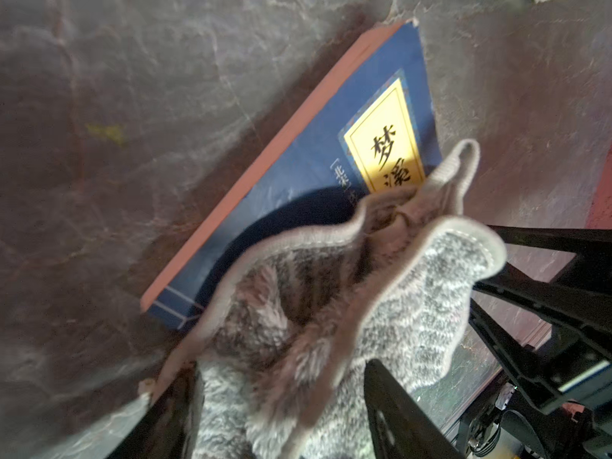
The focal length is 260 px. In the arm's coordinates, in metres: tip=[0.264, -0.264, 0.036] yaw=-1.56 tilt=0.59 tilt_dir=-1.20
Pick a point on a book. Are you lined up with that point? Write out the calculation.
Book: pixel (354, 145)
Where the gripper would land: (254, 335)
Gap right in the image ≈ 0.036 m
Gap up in the image ≈ 0.076 m
Image right, in the arm's axes = (cos(yaw), sin(yaw)) = (cos(-1.56), sin(-1.56)) = (0.011, -1.000)
Image up, in the arm's axes = (-sin(yaw), cos(yaw)) = (1.000, 0.011)
Move = gap right · image right + gap up · image up = 0.036 · (0.011, -1.000) + 0.076 · (1.000, 0.011) = (0.076, -0.035) m
Goal = tip + move = (0.264, -0.264) + (0.076, -0.035) = (0.340, -0.299) m
Distance to move = √(0.076² + (-0.035)²) = 0.084 m
Lined up (within 0.02 m)? 0.084 ≥ 0.02, so no
